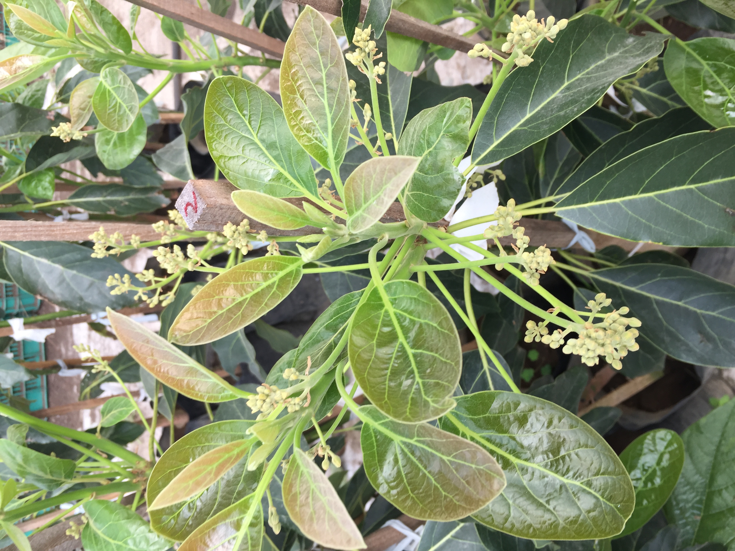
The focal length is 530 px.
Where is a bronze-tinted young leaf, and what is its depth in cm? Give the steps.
Pixel: (545, 467)
Edge pixels: (459, 397), (620, 530)
Size in the image = √((620 - 459)² + (530 - 397)²) = 209 px
Physical size ≈ 12.0 cm
Depth = focal length × physical size / size in the image = 530 × 12.0 / 209 = 30.4 cm
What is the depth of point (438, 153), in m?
0.29
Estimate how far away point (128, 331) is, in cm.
29.5
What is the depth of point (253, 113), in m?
0.31
